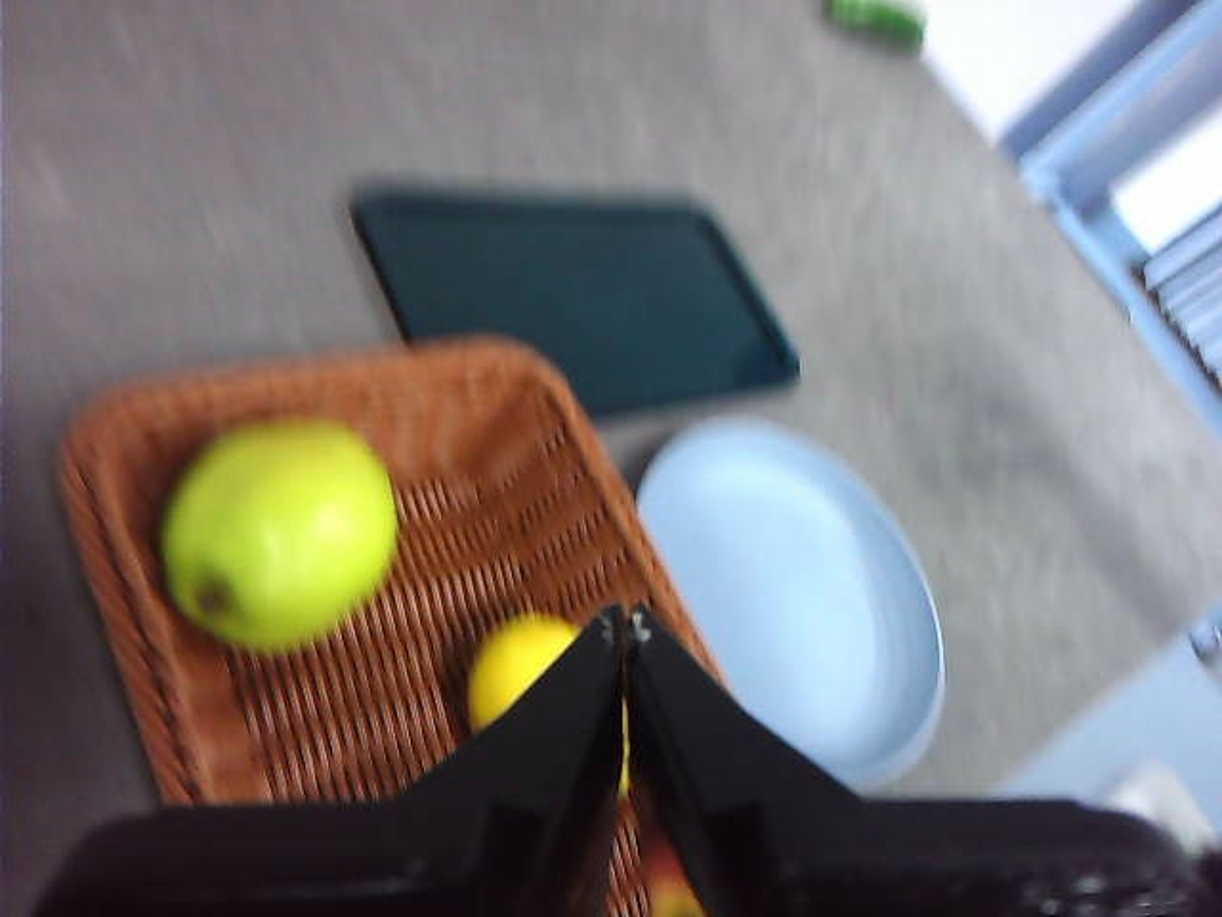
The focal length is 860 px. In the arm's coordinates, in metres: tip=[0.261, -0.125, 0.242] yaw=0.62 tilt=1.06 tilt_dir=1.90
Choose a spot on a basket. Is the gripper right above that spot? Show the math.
Basket: at (520, 520)
Spot straight below the gripper: (314, 897)
Error right in the picture ≈ 0.056 m
Error up in the picture ≈ 0.156 m
Picture right, in the arm's axes = (cos(yaw), sin(yaw)) = (cos(0.62), sin(0.62)) = (0.814, 0.581)
Picture up, in the arm's axes = (-sin(yaw), cos(yaw)) = (-0.581, 0.814)
Move = error right × picture right + error up × picture up = 0.056 × (0.814, 0.581) + 0.156 × (-0.581, 0.814) = (-0.045, 0.160) m
Target = tip + move = (0.261, -0.125) + (-0.045, 0.160) = (0.216, 0.035) m
Length of the move = √((-0.045)² + 0.160²) = 0.166 m
Lined up (within 0.02 m)? 0.166 ≥ 0.02, so no
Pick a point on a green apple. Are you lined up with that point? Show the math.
Green apple: at (277, 530)
Spot straight below the gripper: (314, 897)
Error right in the picture ≈ -0.047 m
Error up in the picture ≈ 0.090 m
Picture right, in the arm's axes = (cos(yaw), sin(yaw)) = (cos(0.62), sin(0.62)) = (0.814, 0.581)
Picture up, in the arm's axes = (-sin(yaw), cos(yaw)) = (-0.581, 0.814)
Move = error right × picture right + error up × picture up = -0.047 × (0.814, 0.581) + 0.090 × (-0.581, 0.814) = (-0.091, 0.046) m
Target = tip + move = (0.261, -0.125) + (-0.091, 0.046) = (0.170, -0.079) m
Length of the move = √((-0.091)² + 0.046²) = 0.102 m
Lined up (within 0.02 m)? 0.102 ≥ 0.02, so no
